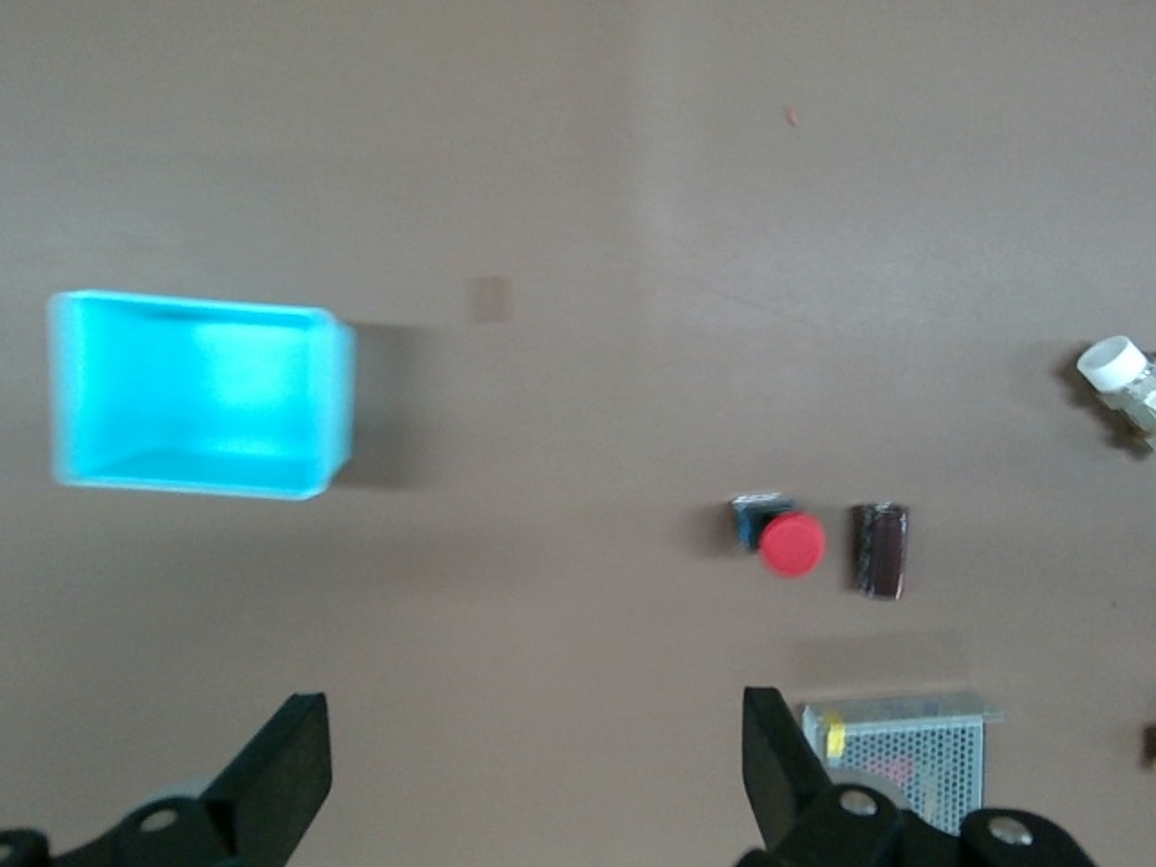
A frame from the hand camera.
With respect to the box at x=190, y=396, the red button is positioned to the right in the frame.
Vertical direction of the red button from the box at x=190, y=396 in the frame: down
